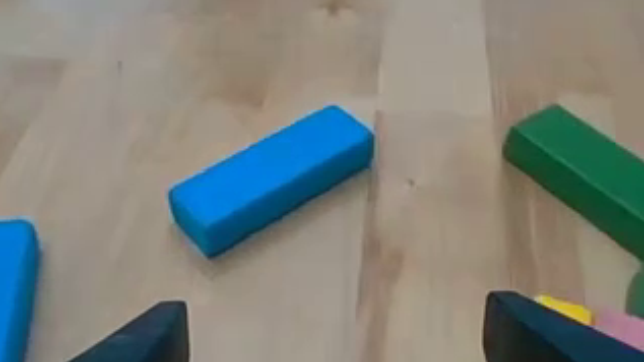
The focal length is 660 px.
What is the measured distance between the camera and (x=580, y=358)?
8.0cm

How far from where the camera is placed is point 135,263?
0.699ft

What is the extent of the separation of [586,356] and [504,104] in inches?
8.27

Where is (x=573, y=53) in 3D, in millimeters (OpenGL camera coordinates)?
(111, 56, -308)

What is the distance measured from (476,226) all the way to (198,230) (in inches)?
3.73

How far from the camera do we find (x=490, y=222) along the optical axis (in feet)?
0.759

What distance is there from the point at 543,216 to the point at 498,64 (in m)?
0.092

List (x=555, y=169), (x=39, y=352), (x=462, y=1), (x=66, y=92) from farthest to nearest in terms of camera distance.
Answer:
1. (x=462, y=1)
2. (x=66, y=92)
3. (x=555, y=169)
4. (x=39, y=352)

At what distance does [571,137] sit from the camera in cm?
24.4

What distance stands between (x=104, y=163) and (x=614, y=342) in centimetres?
20.4

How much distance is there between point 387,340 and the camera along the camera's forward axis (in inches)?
7.71

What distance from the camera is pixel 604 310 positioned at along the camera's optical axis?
20.6 cm

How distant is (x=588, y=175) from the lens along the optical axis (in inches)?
9.06

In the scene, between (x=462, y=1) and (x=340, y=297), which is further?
(x=462, y=1)

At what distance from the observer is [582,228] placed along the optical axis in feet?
0.758

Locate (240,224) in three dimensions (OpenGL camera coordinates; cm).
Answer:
(-2.7, -1.5, -21.6)

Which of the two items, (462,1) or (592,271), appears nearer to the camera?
(592,271)

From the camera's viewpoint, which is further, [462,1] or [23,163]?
[462,1]

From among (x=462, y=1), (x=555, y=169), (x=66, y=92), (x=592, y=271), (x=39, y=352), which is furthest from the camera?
(x=462, y=1)

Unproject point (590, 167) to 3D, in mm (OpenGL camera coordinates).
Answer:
(91, 4, -233)

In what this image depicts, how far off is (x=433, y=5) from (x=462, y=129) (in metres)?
0.096

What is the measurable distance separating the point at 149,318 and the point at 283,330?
0.349 feet

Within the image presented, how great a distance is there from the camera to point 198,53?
0.302 meters
